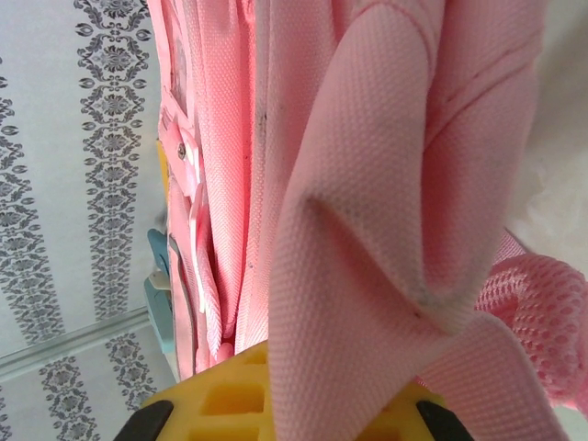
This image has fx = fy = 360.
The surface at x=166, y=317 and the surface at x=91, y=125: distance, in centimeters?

approx. 30.8 cm

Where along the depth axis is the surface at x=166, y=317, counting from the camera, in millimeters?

approx. 577 mm

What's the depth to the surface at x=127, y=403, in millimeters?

approx. 804 mm

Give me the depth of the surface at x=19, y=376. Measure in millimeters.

approx. 762 mm

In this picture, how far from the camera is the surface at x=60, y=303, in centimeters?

approx. 69.6 cm

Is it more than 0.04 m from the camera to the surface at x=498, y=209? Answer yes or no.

yes

